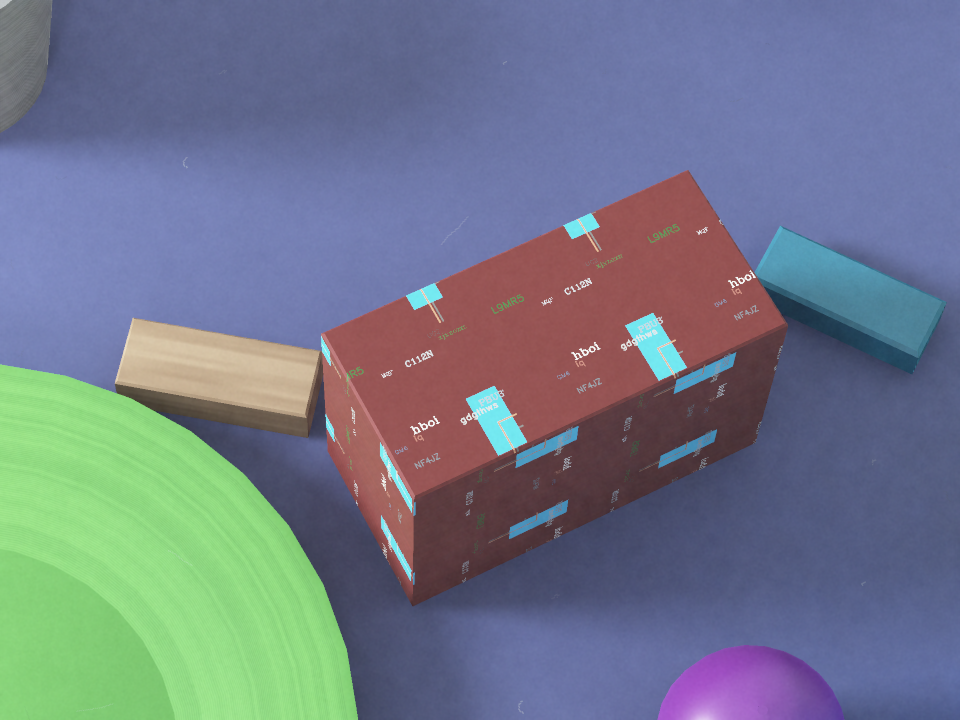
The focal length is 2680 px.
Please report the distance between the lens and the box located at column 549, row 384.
About 0.776 metres.
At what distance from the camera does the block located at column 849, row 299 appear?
About 0.870 metres.
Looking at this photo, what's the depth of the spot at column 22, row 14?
About 0.844 metres.
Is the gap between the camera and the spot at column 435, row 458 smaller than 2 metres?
Yes.
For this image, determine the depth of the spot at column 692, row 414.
About 0.811 metres.
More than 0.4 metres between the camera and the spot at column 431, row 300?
Yes.
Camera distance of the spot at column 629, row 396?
About 0.775 metres.
